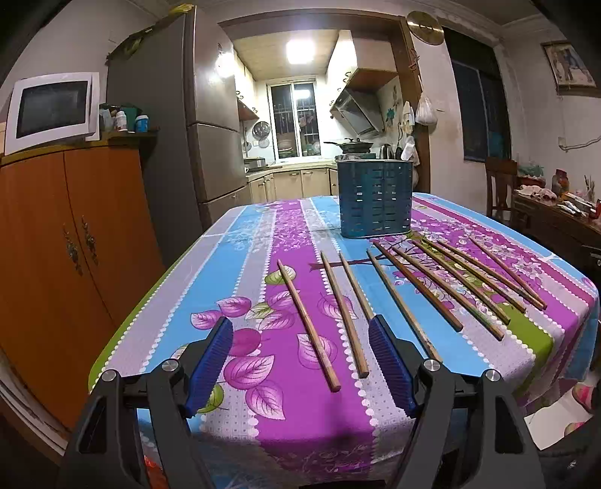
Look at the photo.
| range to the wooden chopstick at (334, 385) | 15 cm |
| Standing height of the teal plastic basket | 13 cm |
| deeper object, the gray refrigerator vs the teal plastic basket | The gray refrigerator |
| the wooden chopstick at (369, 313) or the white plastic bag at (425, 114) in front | The wooden chopstick |
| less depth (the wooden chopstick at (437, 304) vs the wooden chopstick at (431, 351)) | The wooden chopstick at (431, 351) |
